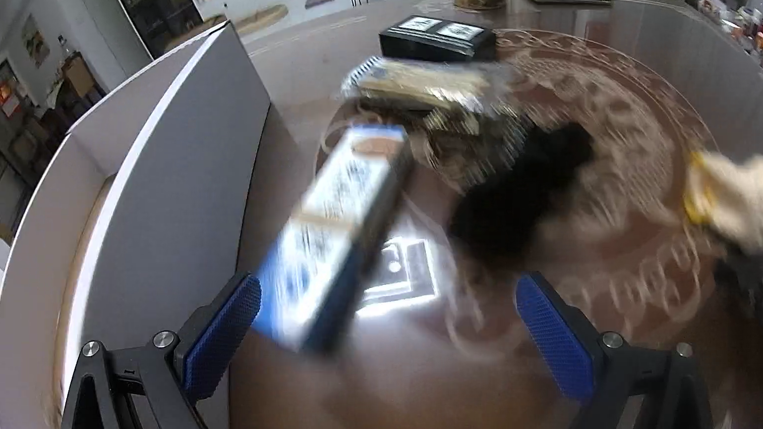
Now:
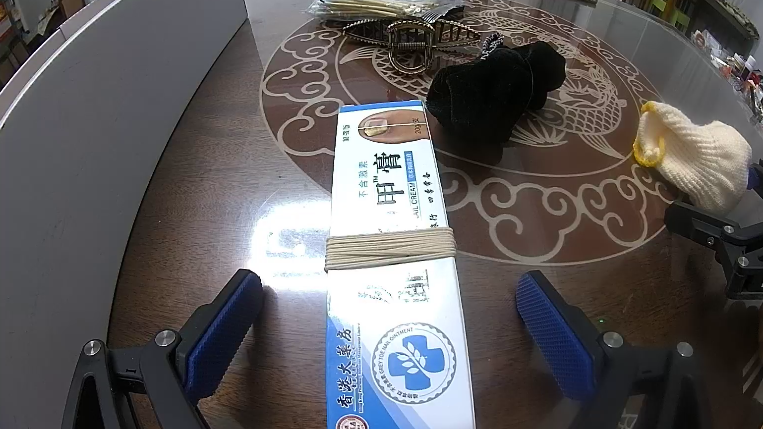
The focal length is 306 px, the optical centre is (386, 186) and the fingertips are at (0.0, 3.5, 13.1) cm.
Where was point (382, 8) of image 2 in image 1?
[430, 97]
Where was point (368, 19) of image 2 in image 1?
[412, 107]
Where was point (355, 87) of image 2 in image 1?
[418, 197]
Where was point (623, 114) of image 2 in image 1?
[672, 161]
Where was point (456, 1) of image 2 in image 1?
[503, 69]
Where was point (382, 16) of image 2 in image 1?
[430, 105]
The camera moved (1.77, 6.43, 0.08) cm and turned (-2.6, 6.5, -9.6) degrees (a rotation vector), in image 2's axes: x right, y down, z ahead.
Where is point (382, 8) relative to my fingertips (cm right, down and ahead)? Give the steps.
In image 1: (430, 97)
Lens distortion: too large to triangulate
Depth by eye ≈ 19.3 cm
Right of the camera ≈ -0.3 cm
Down from the camera ≈ -12.8 cm
From the fingertips = (right, down, depth) − fingertips = (-0.3, -12.8, 19.3) − (0.0, 3.5, 13.1) = (-0.3, -16.3, 6.2) cm
If I closed now, would that point be between the fingertips? no
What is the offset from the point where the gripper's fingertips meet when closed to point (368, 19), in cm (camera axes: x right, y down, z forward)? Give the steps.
In image 1: (412, 107)
Lens distortion: too large to triangulate
Depth by eye ≈ 20.8 cm
Right of the camera ≈ -1.4 cm
Down from the camera ≈ -12.8 cm
From the fingertips = (right, down, depth) − fingertips = (-1.4, -12.8, 20.8) − (0.0, 3.5, 13.1) = (-1.4, -16.3, 7.7) cm
If I closed now, would that point be between the fingertips? no
